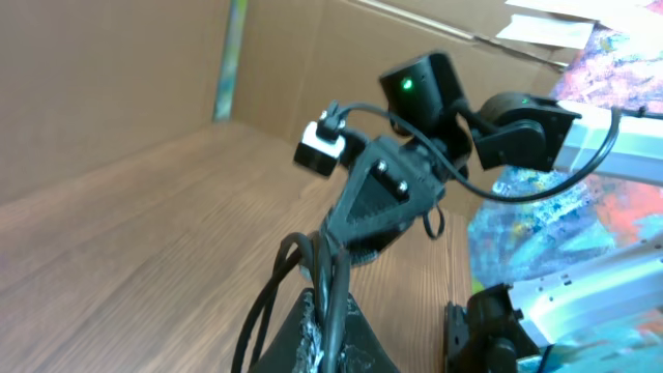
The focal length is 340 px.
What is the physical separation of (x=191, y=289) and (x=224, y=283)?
0.05 metres

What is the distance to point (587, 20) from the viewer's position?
27.88 inches

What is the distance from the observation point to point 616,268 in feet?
1.18

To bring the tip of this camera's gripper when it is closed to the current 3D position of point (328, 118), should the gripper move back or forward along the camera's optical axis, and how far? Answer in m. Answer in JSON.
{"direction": "forward", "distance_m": 0.210}

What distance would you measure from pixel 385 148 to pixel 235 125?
0.88m

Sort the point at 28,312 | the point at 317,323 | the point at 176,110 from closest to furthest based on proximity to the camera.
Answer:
the point at 317,323, the point at 28,312, the point at 176,110

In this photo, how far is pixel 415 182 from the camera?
24.3 centimetres

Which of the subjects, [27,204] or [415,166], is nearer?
[415,166]

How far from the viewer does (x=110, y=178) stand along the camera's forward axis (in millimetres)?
663

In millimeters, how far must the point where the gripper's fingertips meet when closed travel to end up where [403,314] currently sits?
543

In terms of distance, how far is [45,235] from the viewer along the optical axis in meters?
0.51

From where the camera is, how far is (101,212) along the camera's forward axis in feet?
1.91

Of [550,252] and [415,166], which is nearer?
[415,166]

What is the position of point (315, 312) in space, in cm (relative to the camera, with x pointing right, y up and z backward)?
(-0.4, -2.9, -7.7)

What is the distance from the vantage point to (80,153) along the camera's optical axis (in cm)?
63.7

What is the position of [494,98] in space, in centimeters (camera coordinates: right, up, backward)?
(16.5, 8.9, -34.0)

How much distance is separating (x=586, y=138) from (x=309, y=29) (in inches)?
30.02

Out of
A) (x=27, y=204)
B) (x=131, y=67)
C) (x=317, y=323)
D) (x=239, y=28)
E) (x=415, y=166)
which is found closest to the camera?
(x=317, y=323)

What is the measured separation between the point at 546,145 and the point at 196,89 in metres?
0.84

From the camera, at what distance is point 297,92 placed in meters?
0.97

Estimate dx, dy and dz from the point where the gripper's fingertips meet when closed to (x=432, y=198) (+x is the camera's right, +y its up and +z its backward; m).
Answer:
(0.072, 0.026, -0.145)

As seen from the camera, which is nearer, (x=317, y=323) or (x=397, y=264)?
(x=317, y=323)

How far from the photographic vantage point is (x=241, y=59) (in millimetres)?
987

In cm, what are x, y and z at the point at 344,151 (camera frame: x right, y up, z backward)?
(1.1, 3.2, -30.8)

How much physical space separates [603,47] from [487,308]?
68.4 cm

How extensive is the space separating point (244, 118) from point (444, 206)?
26.29 inches

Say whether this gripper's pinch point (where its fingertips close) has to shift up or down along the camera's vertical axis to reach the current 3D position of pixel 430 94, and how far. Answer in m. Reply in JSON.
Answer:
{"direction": "up", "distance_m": 0.120}
